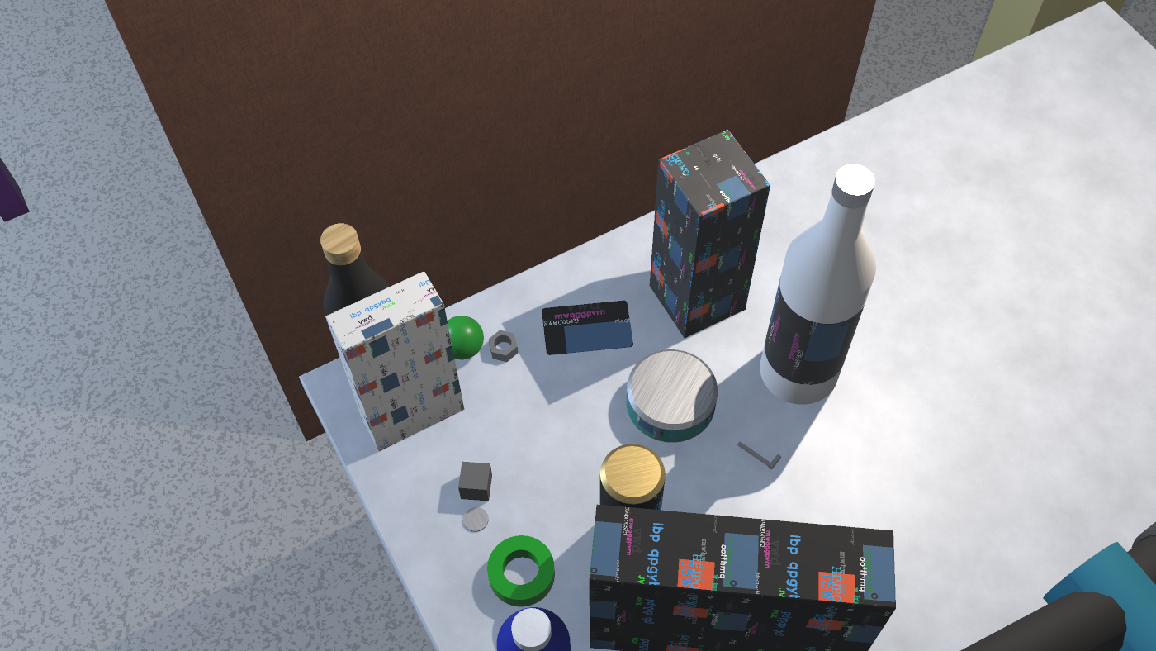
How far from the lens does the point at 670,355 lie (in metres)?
1.177

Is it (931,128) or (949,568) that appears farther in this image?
(931,128)

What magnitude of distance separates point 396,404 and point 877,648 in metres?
0.469

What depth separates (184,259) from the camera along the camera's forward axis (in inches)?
88.15

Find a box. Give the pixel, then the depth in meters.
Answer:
[736, 583], 0.918 meters

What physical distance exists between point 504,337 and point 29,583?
112.5 centimetres

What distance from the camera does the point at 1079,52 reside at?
55.68 inches

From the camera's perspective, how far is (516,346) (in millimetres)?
1209

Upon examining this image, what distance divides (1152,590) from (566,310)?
1.988 ft

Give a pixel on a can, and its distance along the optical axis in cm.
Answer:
(671, 396), 115.5 cm

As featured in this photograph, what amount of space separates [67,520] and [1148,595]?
5.481 ft

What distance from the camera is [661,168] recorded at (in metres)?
1.085

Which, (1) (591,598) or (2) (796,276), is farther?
(2) (796,276)

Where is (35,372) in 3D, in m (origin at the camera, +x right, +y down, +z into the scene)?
(-0.925, 0.080, 2.124)

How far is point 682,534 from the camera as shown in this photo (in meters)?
0.938

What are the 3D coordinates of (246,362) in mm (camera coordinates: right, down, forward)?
(-567, 63, 2130)

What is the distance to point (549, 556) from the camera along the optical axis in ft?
3.588

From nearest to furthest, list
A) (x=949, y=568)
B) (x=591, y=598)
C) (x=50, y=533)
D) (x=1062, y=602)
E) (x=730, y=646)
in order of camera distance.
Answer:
(x=1062, y=602)
(x=591, y=598)
(x=730, y=646)
(x=949, y=568)
(x=50, y=533)

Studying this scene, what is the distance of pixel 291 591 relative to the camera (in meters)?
1.921
